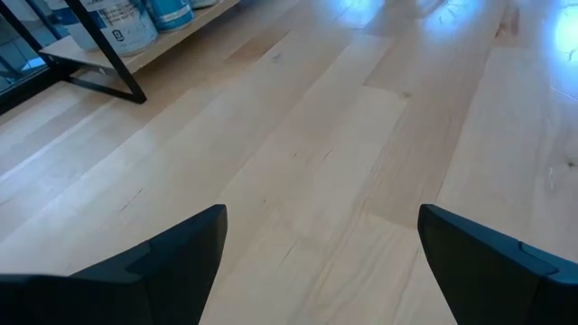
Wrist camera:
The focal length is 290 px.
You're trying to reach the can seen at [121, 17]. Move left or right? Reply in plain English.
For alignment with the can seen at [121, 17], the direction of travel is left.
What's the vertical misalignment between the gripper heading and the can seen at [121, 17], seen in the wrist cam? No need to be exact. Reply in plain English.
In the wrist camera image, the vertical offset of the can seen at [121, 17] from the gripper's pointing line is 4 inches up.
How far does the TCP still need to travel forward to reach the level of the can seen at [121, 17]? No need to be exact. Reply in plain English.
The can seen at [121, 17] lies ahead of the gripper tips, along the gripper axis, by 9 inches.
